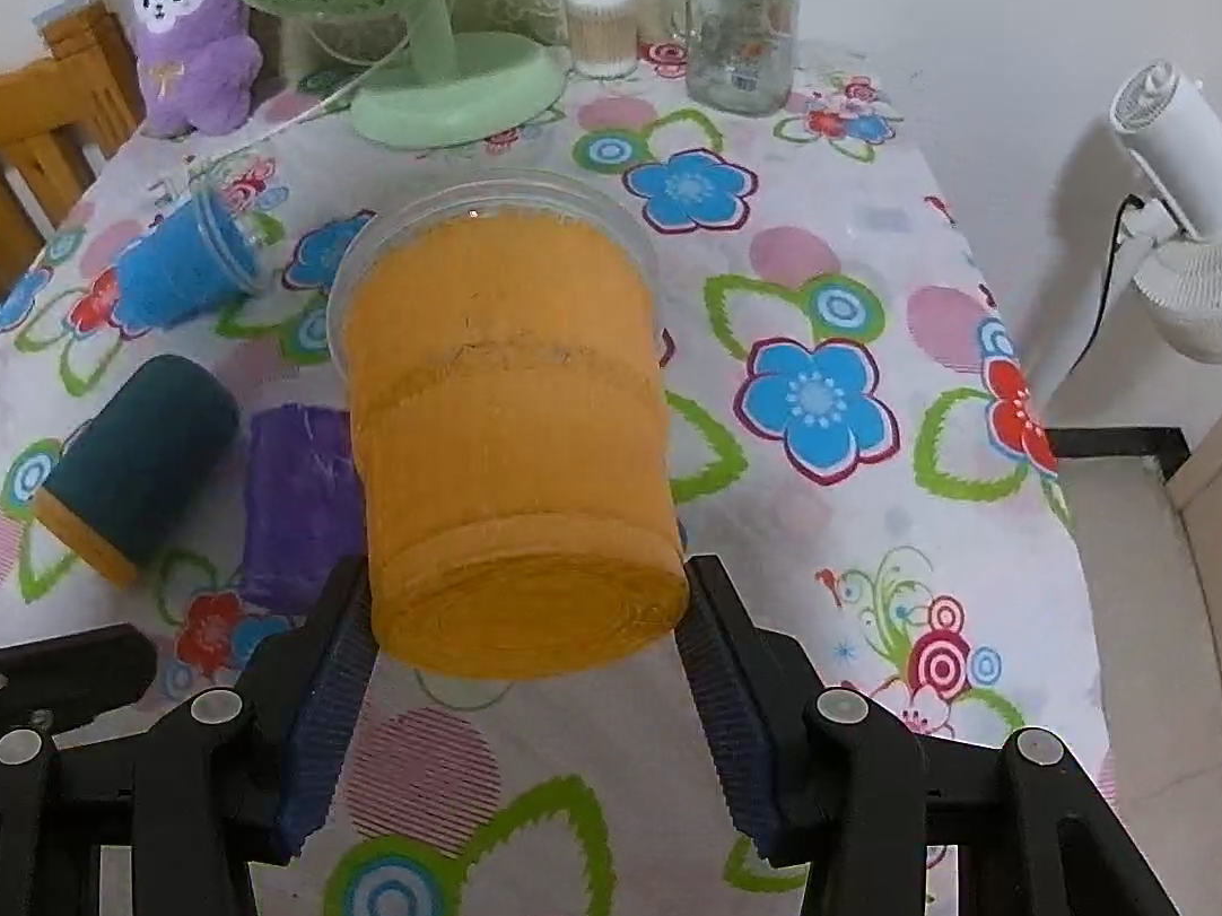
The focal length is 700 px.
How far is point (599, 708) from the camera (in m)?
0.239
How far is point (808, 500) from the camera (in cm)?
27.9
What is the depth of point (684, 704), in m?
0.235
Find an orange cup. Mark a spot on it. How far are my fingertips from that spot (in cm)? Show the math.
Where the fingertips would meet: pixel (534, 587), depth ≈ 12.9 cm
Orange cup: pixel (513, 437), depth ≈ 10.0 cm
Ahead = object depth − fingertip depth = 10.0 − 12.9 = -2.9 cm
Right of the fingertips ≈ -0.3 cm
Down from the fingertips ≈ -3.1 cm
Distance = √(ahead² + right² + down²) = √((-2.9)² + (-0.3)² + (-3.1)²) = 4.3 cm
